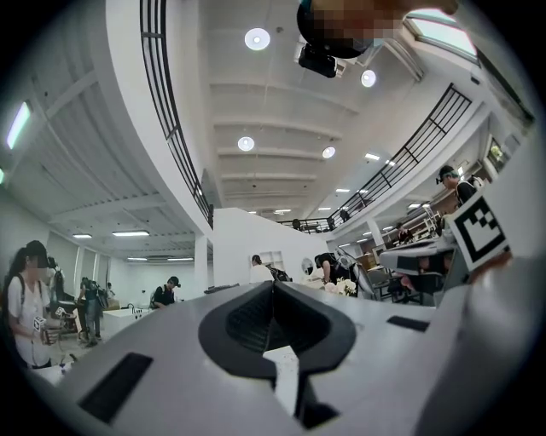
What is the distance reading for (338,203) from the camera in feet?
33.174

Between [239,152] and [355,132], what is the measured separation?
5750 millimetres

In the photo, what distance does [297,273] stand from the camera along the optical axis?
4.165 m

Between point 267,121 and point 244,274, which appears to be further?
point 267,121

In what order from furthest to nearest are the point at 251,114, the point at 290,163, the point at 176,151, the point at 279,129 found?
the point at 290,163 → the point at 279,129 → the point at 251,114 → the point at 176,151

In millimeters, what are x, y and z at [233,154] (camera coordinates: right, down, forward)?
(-1897, -3101, 5792)

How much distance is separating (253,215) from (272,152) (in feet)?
11.173

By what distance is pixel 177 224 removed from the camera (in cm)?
300.3

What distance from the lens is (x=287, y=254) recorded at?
438.1 cm

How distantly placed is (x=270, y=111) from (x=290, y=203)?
22.741 ft

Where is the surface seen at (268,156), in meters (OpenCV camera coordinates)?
(-0.201, -3.176, 6.254)

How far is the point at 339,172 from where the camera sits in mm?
6855

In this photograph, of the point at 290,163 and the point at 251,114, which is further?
the point at 290,163

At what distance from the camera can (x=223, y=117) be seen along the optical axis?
4.060 m

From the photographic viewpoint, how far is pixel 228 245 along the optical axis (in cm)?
414.9

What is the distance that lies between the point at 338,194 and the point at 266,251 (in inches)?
294.90

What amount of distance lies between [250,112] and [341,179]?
598.4 cm

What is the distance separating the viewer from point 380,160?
20.090 ft

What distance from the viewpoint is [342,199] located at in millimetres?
9705

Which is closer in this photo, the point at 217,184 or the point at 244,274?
the point at 244,274

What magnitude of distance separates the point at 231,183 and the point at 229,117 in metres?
3.761

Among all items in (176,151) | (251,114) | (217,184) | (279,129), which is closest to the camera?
(176,151)

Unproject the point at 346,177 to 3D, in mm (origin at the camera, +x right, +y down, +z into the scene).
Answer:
(4631, -2511, 7179)
